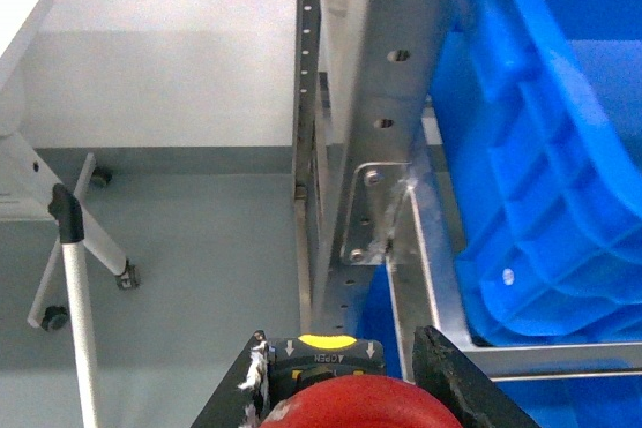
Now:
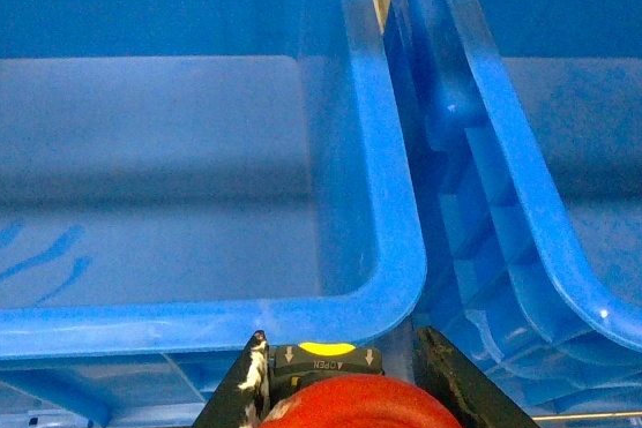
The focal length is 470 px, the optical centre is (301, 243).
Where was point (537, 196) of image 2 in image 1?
[591, 127]
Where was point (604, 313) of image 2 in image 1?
out of view
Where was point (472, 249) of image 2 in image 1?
[523, 188]
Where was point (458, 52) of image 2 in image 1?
[512, 18]
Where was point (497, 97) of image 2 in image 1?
[549, 52]
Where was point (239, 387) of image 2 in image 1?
on the gripper
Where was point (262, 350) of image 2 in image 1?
on the gripper
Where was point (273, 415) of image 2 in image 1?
on the gripper
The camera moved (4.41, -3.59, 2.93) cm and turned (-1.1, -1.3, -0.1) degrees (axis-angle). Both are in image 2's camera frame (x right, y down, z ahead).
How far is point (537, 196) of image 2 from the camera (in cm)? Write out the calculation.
Match in image 1: (591, 127)
Lens distortion: small
Corrected for the turn = (591, 127) rotated by (1.1, 1.3, 0.1) degrees = (608, 116)
Disparity in y = 116 − 196 = -80 px
Pixels from centre = 116 − 243 = -127 px
Depth = (focal length × move down − pixels from centre × move ahead) ÷ disparity = (470 × (-3.59) − (-127) × 2.93) ÷ (-80) = (-1687.3 − (-372.11)) ÷ (-80) = -1315.19 ÷ (-80) = 16.4 cm
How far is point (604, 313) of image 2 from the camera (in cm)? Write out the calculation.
Match in image 1: out of view, so can't triangulate
Depth by eye ≈ 14.0 cm
